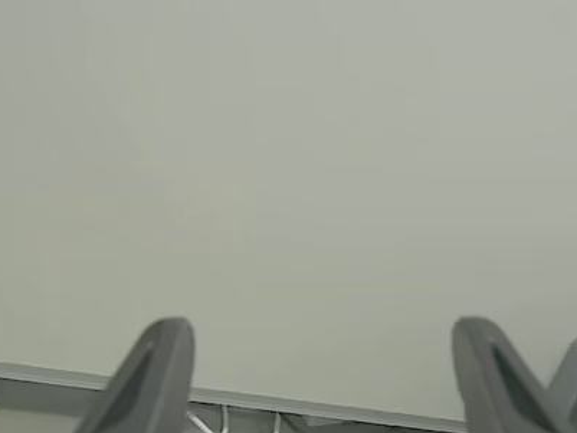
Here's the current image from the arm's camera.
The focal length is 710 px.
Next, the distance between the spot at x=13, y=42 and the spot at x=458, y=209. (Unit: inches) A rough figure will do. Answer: It's about 18 inches.
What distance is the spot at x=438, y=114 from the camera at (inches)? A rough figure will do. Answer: Somewhere near 27 inches.
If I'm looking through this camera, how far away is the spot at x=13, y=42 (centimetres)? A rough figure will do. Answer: I'd estimate 63 centimetres.
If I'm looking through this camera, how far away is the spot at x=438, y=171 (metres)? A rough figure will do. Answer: The camera is 0.72 metres from the spot at x=438, y=171.
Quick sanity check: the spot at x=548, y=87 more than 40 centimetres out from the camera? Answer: Yes.
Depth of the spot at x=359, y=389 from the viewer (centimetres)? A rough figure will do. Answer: It's 84 centimetres away.
